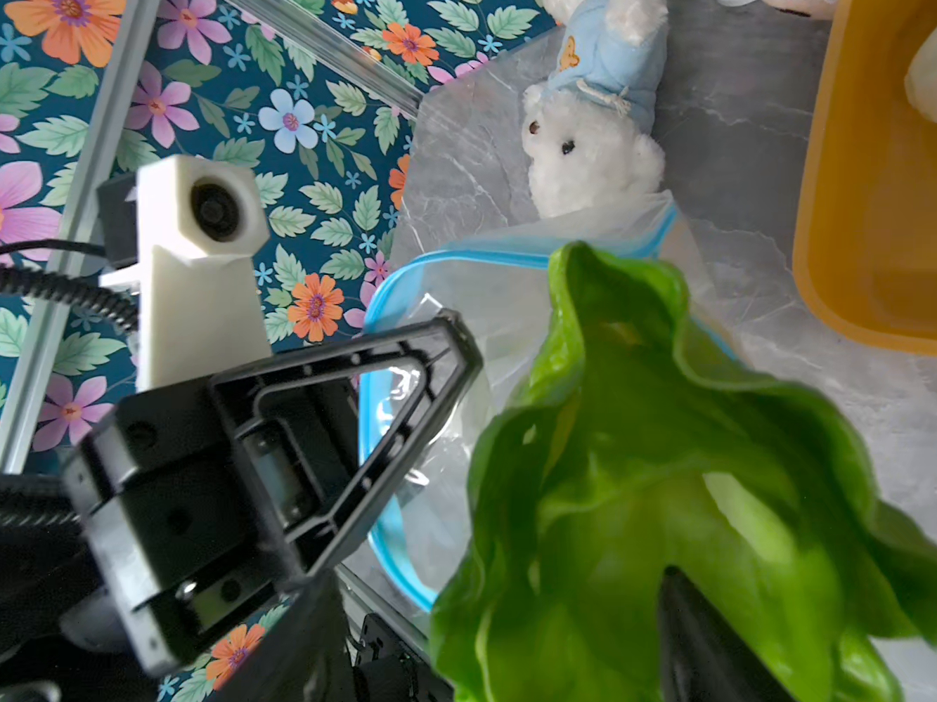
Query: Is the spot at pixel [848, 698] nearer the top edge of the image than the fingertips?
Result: no
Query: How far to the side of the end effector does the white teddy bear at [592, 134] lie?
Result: right by 8.8cm
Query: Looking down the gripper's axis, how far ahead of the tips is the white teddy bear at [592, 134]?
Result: 36.4cm
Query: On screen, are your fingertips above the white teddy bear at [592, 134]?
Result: no
